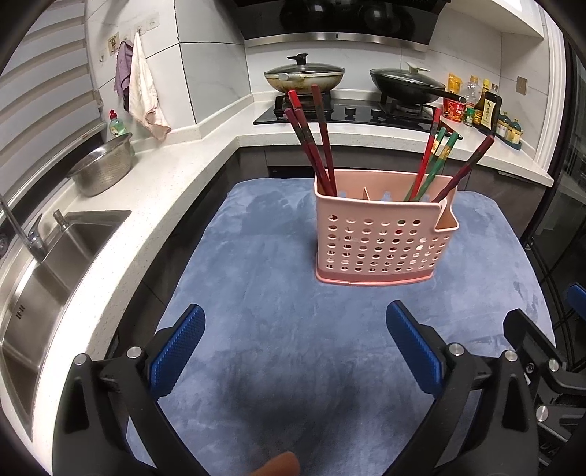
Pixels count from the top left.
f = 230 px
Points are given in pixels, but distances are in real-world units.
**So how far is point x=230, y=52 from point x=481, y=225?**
approx. 1117 mm

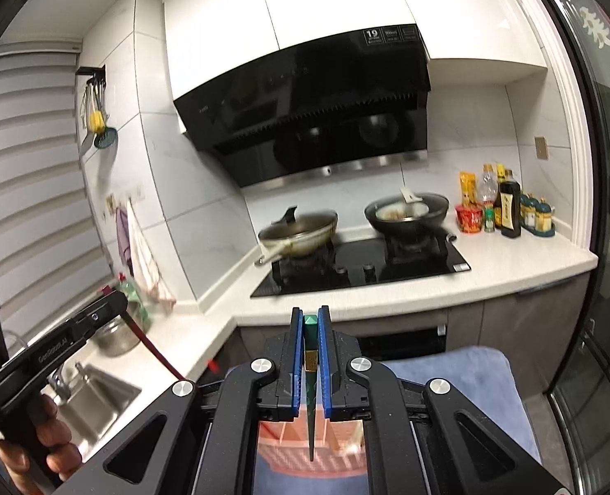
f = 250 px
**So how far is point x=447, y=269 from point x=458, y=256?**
approx. 101 mm

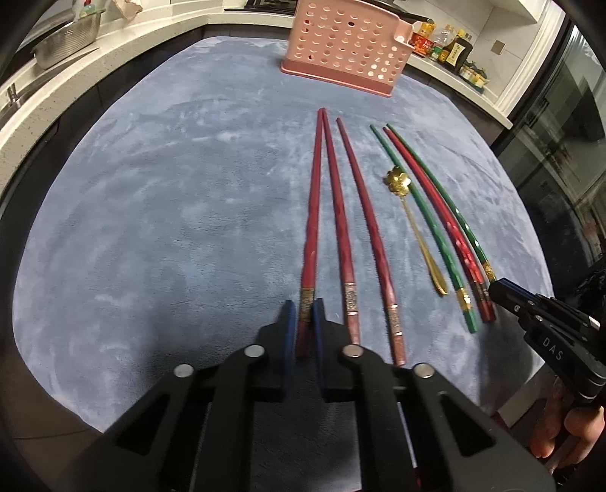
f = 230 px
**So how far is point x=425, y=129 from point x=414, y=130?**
approx. 38 mm

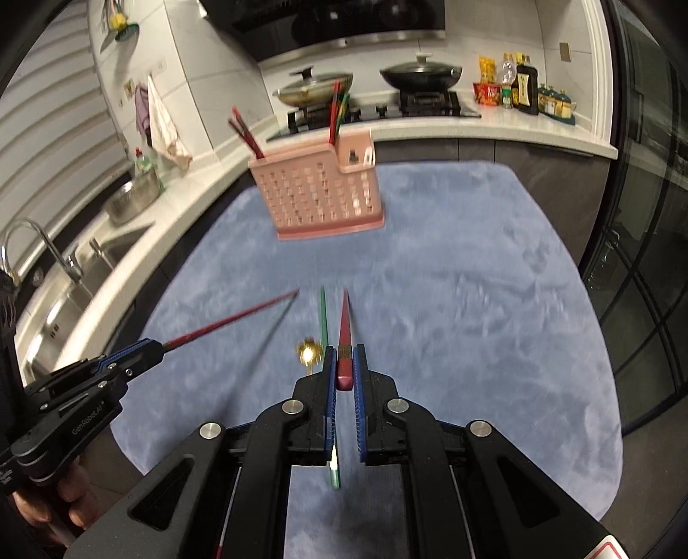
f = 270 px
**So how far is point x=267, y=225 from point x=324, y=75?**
approx. 770 mm

